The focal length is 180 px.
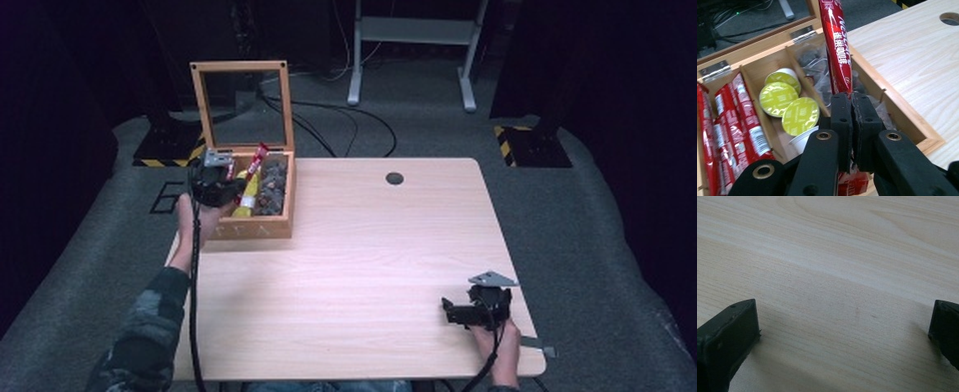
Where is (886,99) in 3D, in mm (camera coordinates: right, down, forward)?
(67, 1, 208)

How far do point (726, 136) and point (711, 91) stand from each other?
8.9 centimetres

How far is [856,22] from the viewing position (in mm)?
1435

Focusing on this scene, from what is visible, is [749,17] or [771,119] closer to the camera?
[771,119]

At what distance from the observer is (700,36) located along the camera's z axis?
142.2 cm

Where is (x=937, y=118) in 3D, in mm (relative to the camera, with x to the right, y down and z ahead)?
(160, 30, 259)

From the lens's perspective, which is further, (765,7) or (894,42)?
(765,7)

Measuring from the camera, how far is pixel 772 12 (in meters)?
1.663

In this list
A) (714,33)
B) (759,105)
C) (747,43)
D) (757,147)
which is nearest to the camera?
(757,147)

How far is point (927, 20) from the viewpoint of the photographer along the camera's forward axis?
15.35 inches

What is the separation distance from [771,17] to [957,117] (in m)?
1.711

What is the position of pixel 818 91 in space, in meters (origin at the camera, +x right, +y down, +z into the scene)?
(-0.012, -0.009, 0.225)

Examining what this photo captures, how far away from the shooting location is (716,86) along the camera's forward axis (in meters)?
0.260

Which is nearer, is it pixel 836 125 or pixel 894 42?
pixel 836 125

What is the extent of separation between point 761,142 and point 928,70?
28.9cm

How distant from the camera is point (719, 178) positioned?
185 mm

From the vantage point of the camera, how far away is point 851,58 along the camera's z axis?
0.244 m

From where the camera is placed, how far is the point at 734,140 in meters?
0.203

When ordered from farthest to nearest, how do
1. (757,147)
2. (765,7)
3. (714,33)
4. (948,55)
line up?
(765,7) → (714,33) → (948,55) → (757,147)

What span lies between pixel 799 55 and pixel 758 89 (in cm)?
8.1

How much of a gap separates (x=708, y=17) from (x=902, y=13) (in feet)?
5.891

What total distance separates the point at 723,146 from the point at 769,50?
0.144m

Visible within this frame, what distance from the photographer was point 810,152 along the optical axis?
0.209 ft
